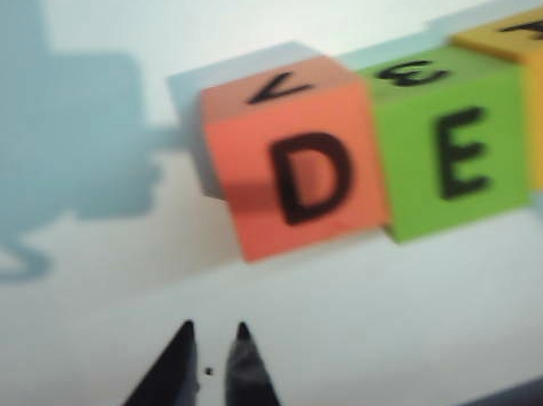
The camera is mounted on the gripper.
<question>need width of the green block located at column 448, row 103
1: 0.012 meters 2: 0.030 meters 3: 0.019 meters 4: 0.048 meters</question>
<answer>4</answer>
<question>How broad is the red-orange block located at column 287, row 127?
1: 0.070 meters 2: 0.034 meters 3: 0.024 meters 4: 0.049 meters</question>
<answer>4</answer>
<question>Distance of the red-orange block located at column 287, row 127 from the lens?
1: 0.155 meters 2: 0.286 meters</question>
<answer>1</answer>
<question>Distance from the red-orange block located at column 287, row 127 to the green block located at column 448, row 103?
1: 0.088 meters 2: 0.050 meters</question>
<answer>2</answer>
